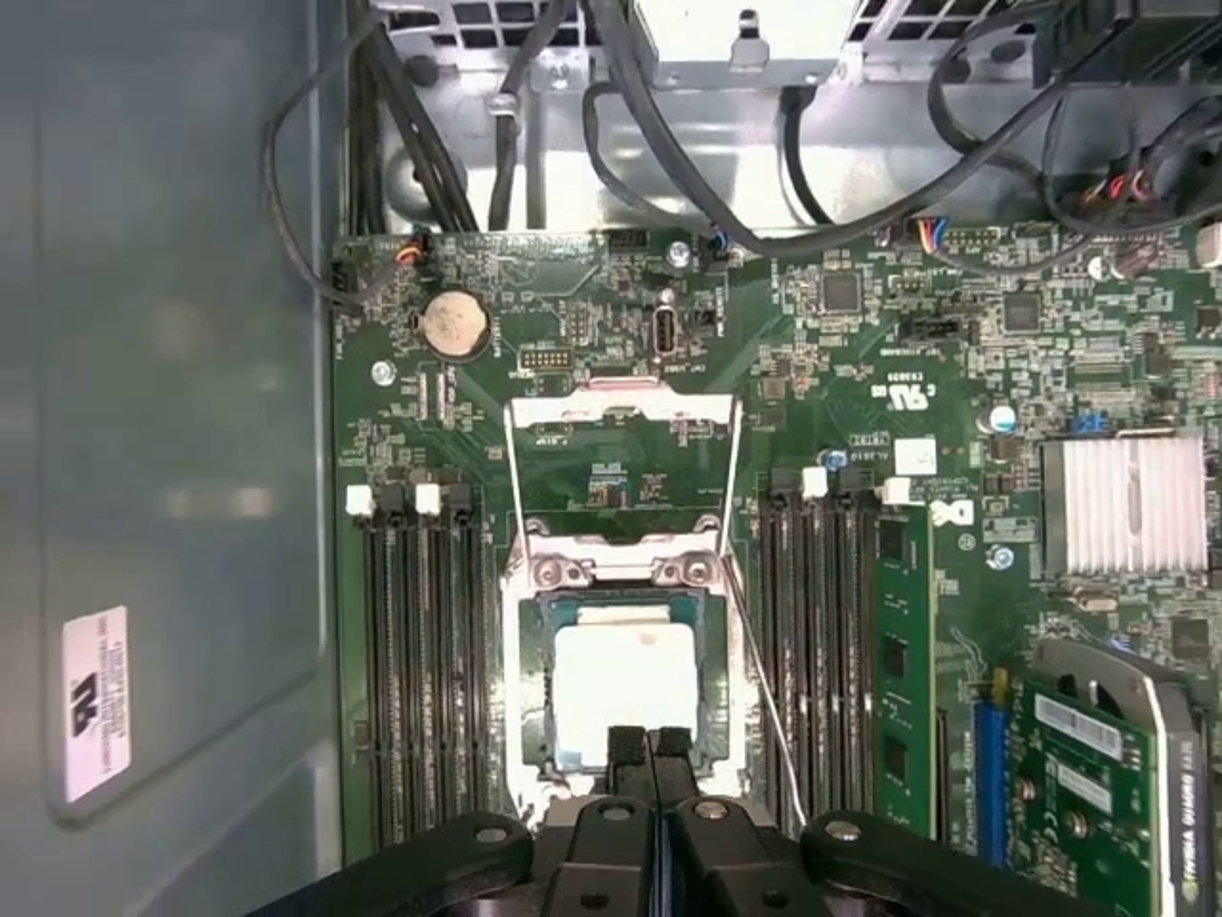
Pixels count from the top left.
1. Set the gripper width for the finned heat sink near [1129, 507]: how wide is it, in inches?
1.8 inches
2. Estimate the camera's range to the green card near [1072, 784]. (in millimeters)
195 millimeters
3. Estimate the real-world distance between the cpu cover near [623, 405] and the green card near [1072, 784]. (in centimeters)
16.0 centimeters
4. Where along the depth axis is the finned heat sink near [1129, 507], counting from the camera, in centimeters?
23.1 centimeters
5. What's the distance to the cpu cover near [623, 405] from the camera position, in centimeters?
23.9 centimeters
